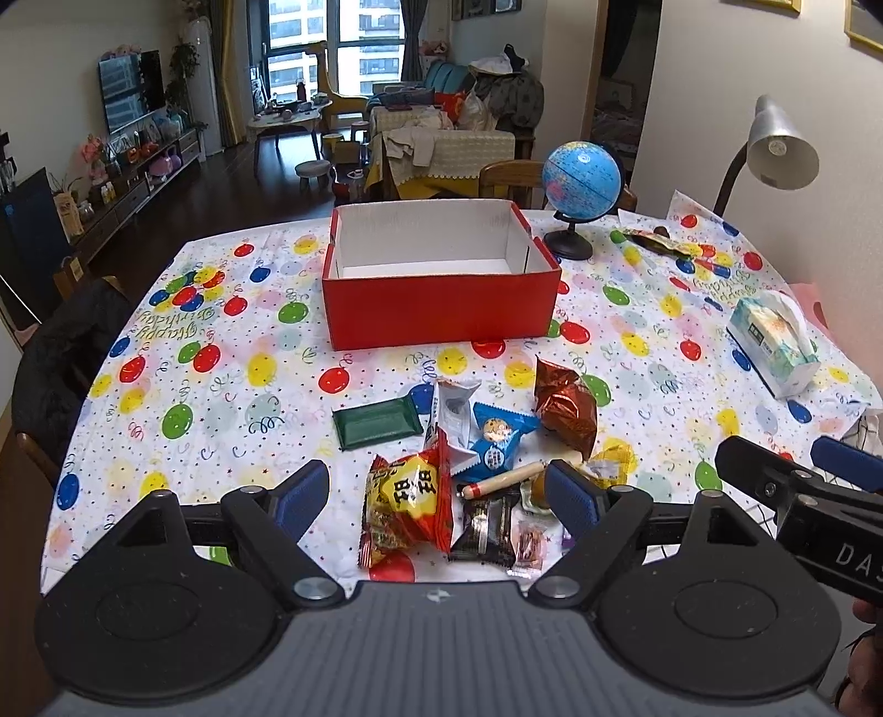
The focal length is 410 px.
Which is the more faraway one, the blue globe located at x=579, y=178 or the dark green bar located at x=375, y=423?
the blue globe
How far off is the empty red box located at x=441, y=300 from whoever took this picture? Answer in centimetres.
approx. 46.5 centimetres
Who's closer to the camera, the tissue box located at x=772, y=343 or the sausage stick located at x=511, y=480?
the sausage stick
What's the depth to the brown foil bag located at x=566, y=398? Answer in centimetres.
approx. 39.3 centimetres
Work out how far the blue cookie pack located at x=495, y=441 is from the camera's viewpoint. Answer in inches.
approx. 14.7 inches
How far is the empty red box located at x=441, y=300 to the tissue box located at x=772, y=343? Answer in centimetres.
approx. 48.8 centimetres
